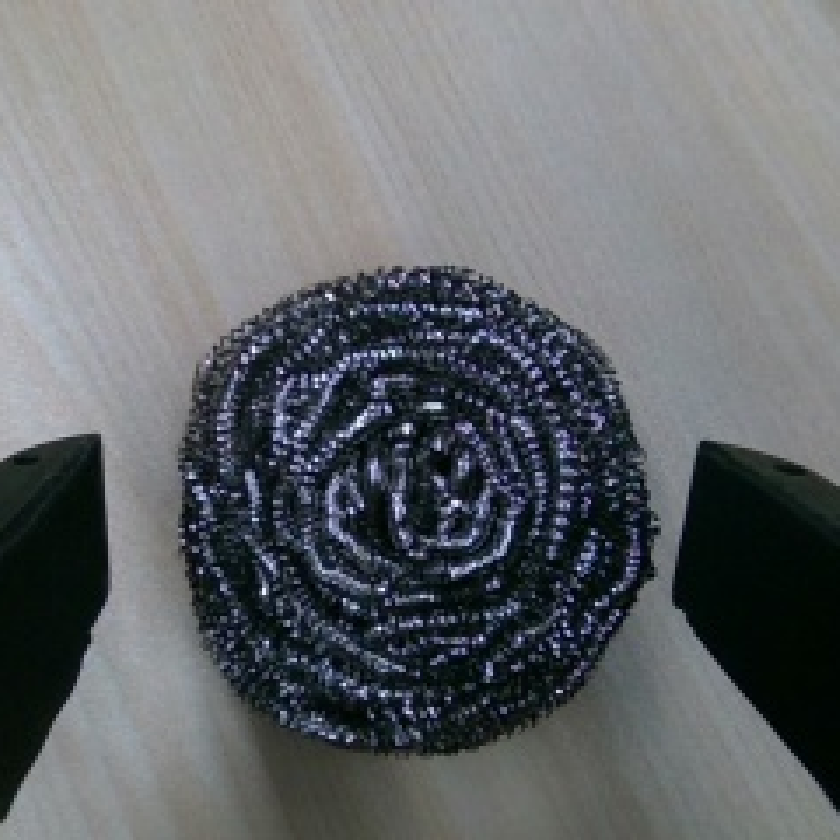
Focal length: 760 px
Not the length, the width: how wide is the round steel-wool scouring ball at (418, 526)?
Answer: 0.056 m
